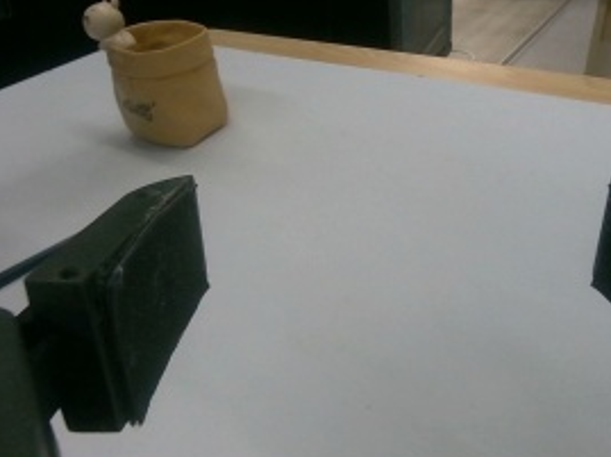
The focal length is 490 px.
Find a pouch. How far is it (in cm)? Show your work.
Location: (162, 80)
Endpoints: (114, 87), (213, 46)
Size in the image = √((213 − 114)² + (87 − 46)²) = 107 px
Physical size ≈ 8.0 cm
Distance = focal length × physical size ÷ size in the image = 490 × 8.0 ÷ 107 = 36.6 cm
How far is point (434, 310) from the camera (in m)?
0.234
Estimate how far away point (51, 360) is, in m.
0.066
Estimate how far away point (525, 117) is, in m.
0.376
